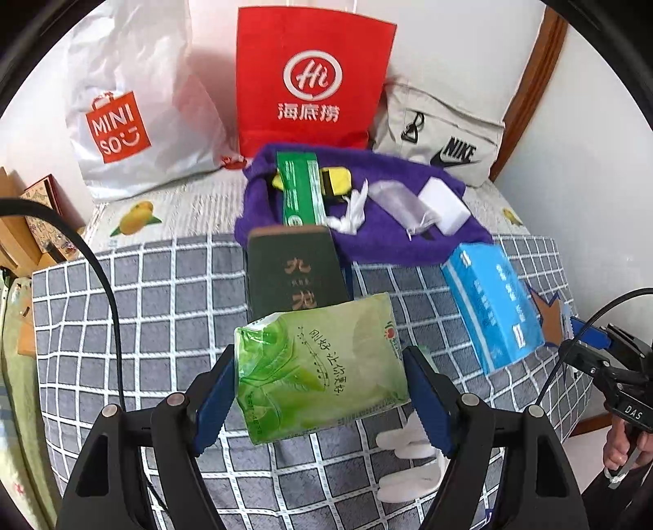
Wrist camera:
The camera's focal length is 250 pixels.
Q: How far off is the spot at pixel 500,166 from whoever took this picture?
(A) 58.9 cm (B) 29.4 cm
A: (A) 58.9 cm
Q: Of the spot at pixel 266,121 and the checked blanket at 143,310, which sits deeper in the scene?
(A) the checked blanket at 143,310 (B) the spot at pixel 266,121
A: (B) the spot at pixel 266,121
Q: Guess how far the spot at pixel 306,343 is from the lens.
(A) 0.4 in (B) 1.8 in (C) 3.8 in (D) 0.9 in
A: (C) 3.8 in
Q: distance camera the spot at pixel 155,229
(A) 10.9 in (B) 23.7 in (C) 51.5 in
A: (A) 10.9 in
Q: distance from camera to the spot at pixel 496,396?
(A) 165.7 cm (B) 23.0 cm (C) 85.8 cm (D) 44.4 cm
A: (B) 23.0 cm
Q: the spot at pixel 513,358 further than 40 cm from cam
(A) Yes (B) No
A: (B) No
